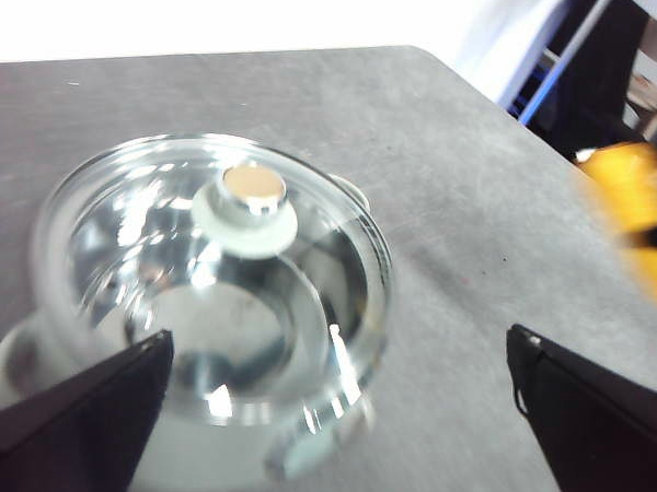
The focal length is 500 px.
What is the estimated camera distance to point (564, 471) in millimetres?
106

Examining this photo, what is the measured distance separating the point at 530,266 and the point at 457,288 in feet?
0.471

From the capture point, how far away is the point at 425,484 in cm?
41.9

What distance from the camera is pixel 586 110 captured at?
1673mm

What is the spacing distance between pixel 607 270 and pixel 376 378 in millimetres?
446

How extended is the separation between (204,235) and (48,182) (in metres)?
0.302

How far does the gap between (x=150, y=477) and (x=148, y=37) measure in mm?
633

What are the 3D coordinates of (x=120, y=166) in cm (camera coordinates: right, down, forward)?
(-15.3, -5.9, 37.3)

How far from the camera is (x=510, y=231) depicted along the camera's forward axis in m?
0.720

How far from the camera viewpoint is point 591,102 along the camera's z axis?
1.715 m

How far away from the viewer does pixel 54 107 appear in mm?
604

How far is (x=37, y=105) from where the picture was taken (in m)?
0.597

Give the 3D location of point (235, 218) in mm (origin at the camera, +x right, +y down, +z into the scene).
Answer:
(-57, -17, 308)

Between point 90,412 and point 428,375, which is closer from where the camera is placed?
point 90,412

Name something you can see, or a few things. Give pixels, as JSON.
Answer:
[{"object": "corn", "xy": [640, 217]}, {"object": "glass lid", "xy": [219, 266]}]

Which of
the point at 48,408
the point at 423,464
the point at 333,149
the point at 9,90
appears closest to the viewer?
the point at 48,408

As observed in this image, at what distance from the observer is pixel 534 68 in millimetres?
1603

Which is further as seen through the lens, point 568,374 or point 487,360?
point 487,360
